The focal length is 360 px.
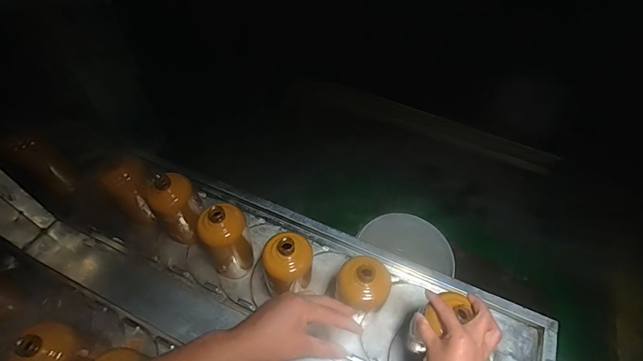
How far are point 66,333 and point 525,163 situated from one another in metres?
1.54

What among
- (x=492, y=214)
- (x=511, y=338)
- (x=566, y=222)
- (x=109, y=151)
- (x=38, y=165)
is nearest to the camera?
(x=511, y=338)

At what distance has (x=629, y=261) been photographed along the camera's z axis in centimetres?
124.8

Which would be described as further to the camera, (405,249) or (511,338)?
(405,249)

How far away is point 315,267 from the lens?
2.344 ft

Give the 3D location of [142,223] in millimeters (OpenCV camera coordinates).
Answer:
(-358, 85, 716)

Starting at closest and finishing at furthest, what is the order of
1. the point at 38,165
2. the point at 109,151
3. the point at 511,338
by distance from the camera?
the point at 511,338, the point at 38,165, the point at 109,151

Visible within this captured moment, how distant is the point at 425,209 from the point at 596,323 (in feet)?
2.38

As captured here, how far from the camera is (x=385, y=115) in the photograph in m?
1.57

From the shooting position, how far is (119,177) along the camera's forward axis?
629 millimetres

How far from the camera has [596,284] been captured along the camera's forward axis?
131.1cm

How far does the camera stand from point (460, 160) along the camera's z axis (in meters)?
1.56

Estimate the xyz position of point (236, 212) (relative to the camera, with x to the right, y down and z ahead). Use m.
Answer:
(-0.143, 0.053, 0.602)

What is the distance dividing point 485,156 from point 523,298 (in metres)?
0.59

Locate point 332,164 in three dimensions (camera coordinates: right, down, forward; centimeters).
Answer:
(4.8, -7.2, 159.1)

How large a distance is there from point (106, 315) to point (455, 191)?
1367mm

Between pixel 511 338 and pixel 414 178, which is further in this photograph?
pixel 414 178

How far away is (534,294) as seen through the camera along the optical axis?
1.41m

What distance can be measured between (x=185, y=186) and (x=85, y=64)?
43.2 centimetres

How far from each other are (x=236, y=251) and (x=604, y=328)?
4.490 feet

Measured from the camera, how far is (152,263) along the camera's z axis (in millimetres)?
713

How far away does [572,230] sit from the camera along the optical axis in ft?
4.48

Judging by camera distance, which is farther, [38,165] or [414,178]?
[414,178]
